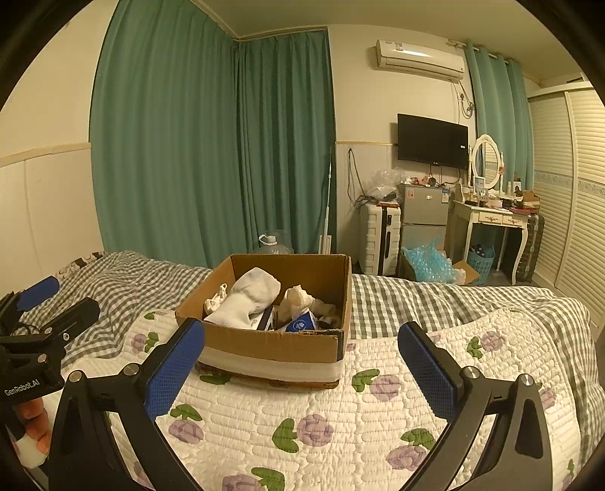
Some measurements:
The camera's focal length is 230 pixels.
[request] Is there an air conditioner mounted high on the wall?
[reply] Yes, there is.
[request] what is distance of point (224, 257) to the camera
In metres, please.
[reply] 1.898m.
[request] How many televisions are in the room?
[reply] There is one television.
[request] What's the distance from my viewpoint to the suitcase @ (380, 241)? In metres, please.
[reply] 1.710m.
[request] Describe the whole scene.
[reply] This is a bedroom seen from over a bed covered with a flowered quilt and checked bedding, with an open cardboard box of white cloths and other items on top. Black gripper fingers with blue pads reach in at the front. Behind the bed are green curtains, a suitcase, a small fridge, a wall-mounted screen and a white dressing table with an oval mirror.
